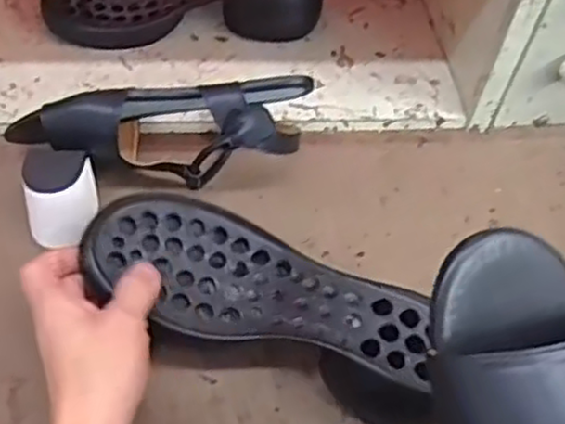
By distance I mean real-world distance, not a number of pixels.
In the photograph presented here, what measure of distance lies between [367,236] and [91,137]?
0.725ft

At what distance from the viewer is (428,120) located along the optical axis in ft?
2.08

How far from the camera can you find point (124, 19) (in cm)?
66.0

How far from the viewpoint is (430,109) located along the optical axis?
0.64m

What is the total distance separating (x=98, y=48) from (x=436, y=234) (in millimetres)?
343

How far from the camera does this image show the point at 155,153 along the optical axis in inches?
23.36

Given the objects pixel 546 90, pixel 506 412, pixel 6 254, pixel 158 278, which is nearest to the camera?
pixel 506 412

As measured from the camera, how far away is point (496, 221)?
58.0 cm

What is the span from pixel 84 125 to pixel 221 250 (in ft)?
0.45

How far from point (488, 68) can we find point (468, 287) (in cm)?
36.1

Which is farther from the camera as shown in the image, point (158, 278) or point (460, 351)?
point (158, 278)

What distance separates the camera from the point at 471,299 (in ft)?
0.94

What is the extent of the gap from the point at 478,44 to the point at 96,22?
335 mm

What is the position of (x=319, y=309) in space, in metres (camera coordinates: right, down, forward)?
(0.023, 0.061, 0.446)

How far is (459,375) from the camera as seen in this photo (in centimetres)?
27.7

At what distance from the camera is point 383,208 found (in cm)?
58.0

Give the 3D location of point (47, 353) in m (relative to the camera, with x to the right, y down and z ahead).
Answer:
(-0.131, 0.079, 0.385)

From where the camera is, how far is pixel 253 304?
452 mm

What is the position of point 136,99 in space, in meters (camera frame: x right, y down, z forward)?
(-0.104, -0.080, 0.506)

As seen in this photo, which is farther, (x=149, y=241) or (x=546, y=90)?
(x=546, y=90)

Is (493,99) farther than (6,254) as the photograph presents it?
Yes

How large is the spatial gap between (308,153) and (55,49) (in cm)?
25.5

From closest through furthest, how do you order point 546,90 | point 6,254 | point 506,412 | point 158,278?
1. point 506,412
2. point 158,278
3. point 6,254
4. point 546,90
